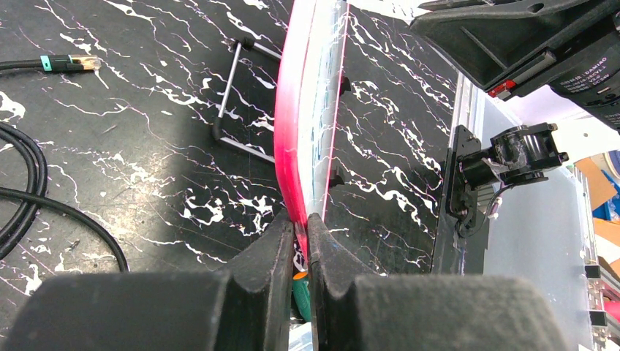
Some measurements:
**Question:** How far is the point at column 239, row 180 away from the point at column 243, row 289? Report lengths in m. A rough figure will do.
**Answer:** approx. 0.31 metres

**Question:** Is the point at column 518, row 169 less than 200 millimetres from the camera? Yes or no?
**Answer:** no

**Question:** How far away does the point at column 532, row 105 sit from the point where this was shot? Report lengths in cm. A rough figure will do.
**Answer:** approx. 75 centimetres

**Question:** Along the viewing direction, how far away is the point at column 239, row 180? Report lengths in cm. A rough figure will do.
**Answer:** approx. 35 centimetres

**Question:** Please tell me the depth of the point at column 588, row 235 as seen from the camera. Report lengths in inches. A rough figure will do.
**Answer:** approx. 32 inches

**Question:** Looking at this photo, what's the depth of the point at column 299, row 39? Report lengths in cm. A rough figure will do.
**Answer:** approx. 9 centimetres

